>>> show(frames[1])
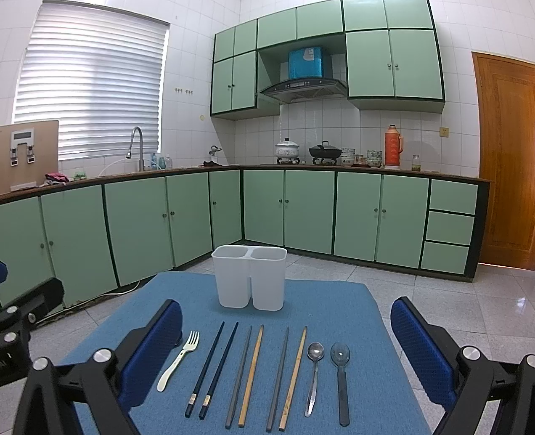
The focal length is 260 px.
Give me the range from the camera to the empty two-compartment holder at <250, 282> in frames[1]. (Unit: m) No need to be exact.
0.53 meters, roughly.
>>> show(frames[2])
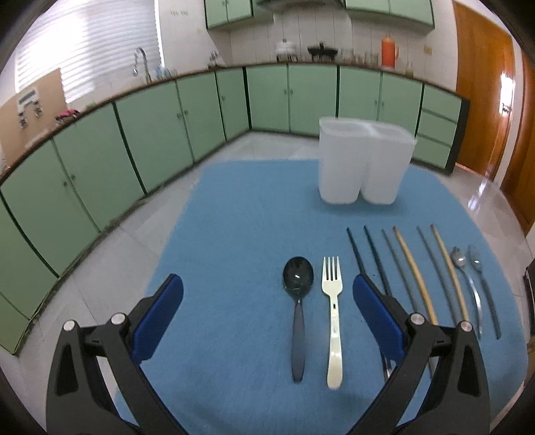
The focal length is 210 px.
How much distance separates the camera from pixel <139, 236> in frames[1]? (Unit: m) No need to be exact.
Around 1.60 meters.
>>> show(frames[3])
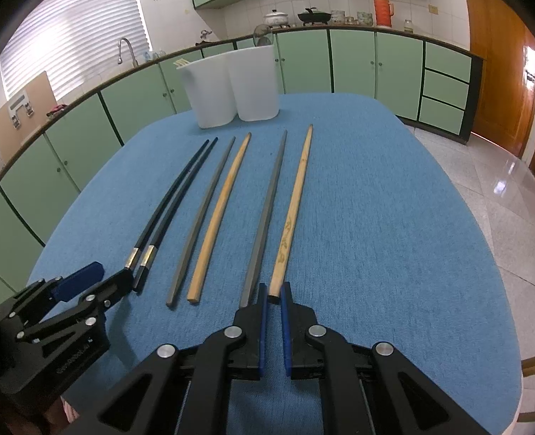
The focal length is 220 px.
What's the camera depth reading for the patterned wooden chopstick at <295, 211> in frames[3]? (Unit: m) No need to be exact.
0.16 meters from the camera.
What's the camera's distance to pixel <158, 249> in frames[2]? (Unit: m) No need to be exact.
Approximately 0.93 meters.
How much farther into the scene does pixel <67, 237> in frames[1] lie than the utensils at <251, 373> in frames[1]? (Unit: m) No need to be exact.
Pixel <67, 237> in frames[1] is farther by 0.83 meters.
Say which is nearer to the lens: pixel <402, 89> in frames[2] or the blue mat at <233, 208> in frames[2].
The blue mat at <233, 208> in frames[2] is closest.
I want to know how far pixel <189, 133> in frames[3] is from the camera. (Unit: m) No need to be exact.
It's about 0.35 meters away.
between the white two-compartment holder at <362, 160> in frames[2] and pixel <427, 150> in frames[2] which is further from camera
Pixel <427, 150> in frames[2] is the farther one.
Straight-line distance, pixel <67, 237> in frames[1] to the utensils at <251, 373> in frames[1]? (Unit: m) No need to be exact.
Straight line: 1.42 meters.
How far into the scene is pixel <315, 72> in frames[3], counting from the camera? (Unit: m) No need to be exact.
1.51 meters or so.
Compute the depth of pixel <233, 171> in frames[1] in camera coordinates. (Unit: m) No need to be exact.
About 2.38 meters from the camera.
